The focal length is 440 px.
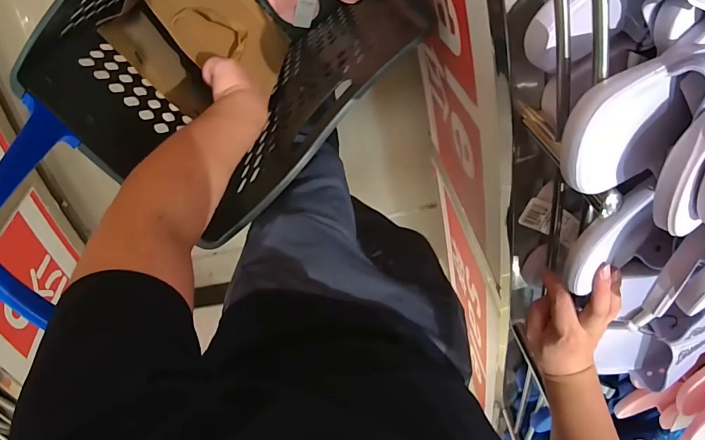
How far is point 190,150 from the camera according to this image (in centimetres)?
37.5

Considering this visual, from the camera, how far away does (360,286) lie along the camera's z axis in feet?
1.79

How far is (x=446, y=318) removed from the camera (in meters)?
0.64

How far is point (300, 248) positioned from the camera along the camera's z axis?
1.774ft

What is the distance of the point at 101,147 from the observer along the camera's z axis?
0.50 meters

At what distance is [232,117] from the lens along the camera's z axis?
442mm

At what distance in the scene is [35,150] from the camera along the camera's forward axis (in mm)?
418

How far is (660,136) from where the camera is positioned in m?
0.27

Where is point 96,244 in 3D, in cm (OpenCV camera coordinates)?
(-18.5, 2.1, 27.5)

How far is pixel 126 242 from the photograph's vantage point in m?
0.28
